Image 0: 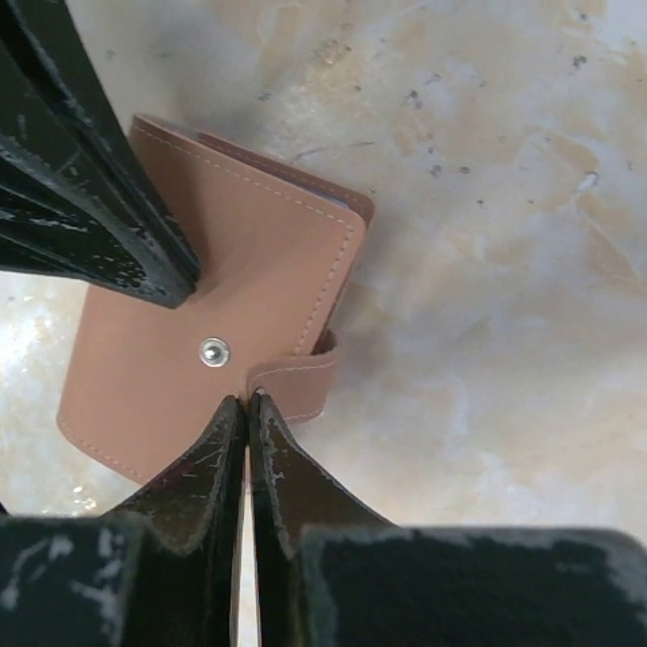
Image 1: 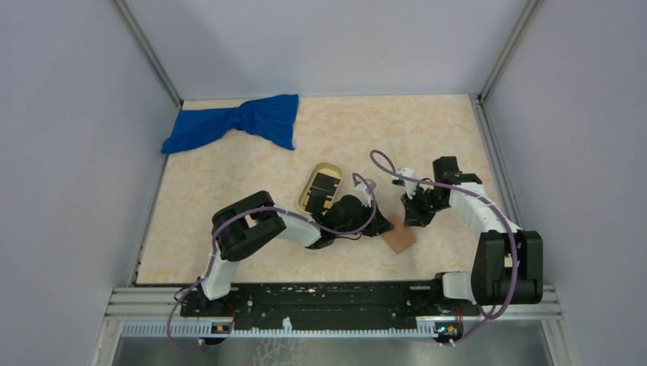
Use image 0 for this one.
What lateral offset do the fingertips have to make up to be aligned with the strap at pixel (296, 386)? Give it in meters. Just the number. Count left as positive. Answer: -0.013
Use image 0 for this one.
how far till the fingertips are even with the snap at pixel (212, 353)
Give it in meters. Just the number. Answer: 0.022
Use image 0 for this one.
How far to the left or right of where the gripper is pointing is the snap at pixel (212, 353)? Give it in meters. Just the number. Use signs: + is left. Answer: 0.011
